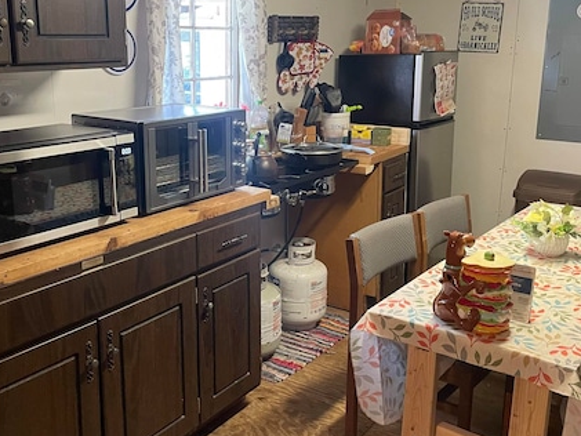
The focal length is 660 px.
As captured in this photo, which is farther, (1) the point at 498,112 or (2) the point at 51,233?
(1) the point at 498,112

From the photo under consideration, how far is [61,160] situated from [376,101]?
2632 mm

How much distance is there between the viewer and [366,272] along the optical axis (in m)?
2.50

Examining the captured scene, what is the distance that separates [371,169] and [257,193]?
46.3 inches

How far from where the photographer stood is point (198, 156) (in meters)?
2.45

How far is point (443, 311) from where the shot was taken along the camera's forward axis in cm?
188

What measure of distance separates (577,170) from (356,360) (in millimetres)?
3086

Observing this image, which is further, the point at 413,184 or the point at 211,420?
the point at 413,184

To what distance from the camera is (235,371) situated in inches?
108

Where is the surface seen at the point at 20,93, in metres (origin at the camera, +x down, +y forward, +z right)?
(-0.47, 2.44, -1.01)

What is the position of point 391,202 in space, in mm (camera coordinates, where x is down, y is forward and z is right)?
(-95, 3943, 595)

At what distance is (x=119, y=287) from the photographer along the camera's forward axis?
6.98 feet

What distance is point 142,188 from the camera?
2.27 meters

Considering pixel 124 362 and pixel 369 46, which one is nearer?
pixel 124 362

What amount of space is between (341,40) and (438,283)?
2.64 m

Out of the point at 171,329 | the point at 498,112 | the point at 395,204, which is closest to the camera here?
the point at 171,329

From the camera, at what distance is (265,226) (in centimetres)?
390

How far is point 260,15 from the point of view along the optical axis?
3.56 metres

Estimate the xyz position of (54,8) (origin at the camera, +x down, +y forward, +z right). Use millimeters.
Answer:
(-680, 2119, -768)

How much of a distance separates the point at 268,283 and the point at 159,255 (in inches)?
46.7

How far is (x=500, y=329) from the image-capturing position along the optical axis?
1.79 meters

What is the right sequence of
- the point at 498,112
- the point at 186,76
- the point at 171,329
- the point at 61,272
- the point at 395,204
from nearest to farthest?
1. the point at 61,272
2. the point at 171,329
3. the point at 186,76
4. the point at 395,204
5. the point at 498,112

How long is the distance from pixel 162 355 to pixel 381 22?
2.77 m
